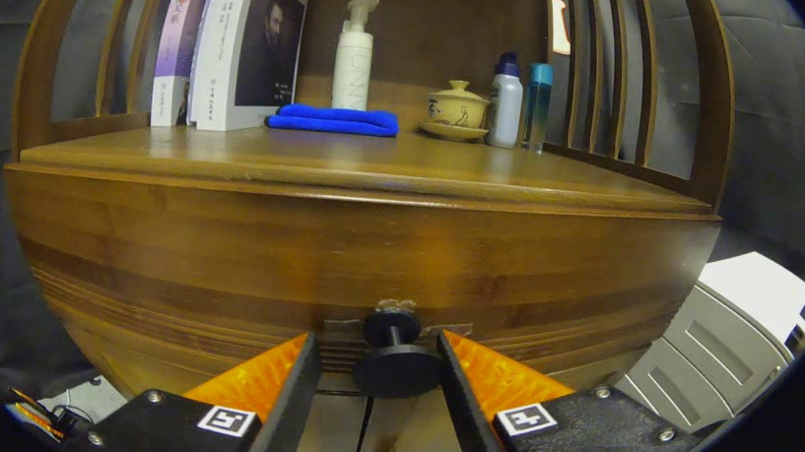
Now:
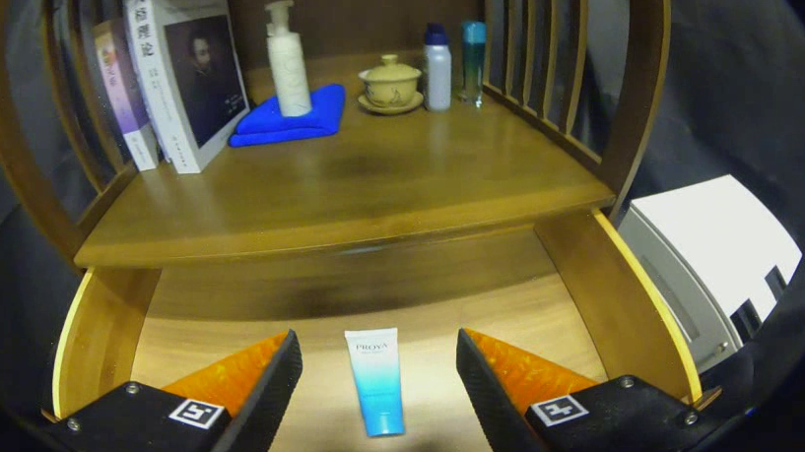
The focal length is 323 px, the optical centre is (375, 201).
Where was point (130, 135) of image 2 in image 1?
[162, 79]
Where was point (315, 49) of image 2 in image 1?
[378, 69]
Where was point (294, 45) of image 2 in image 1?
[365, 44]
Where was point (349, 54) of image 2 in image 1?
[409, 84]
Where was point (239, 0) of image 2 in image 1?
[317, 3]
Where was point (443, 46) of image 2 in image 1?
[515, 77]
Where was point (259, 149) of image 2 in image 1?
[299, 133]
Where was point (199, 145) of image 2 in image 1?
[236, 102]
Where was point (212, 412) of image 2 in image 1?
on the gripper
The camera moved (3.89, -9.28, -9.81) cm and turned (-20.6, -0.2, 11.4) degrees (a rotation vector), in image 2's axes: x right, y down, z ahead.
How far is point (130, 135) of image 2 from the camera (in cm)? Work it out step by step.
Same point in image 1: (162, 79)
Lens distortion: too large to triangulate
Estimated depth ≈ 30.7 cm
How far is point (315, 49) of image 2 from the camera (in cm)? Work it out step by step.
Same point in image 1: (378, 69)
Lens distortion: too large to triangulate
Estimated depth ≈ 43.5 cm
